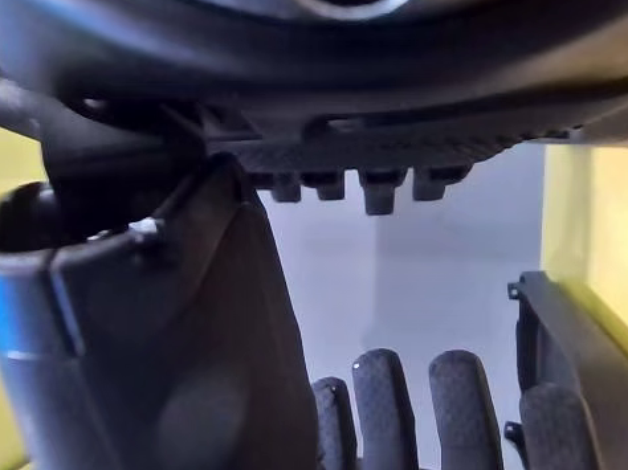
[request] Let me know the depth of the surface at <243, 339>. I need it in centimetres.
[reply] 6.8 cm.
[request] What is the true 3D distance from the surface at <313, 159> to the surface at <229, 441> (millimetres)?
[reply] 53 mm.
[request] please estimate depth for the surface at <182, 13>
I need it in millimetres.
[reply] 48 mm.
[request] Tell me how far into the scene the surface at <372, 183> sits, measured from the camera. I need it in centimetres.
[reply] 10.2 cm.
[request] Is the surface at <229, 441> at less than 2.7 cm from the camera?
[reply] No.
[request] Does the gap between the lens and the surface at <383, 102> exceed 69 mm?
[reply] No.
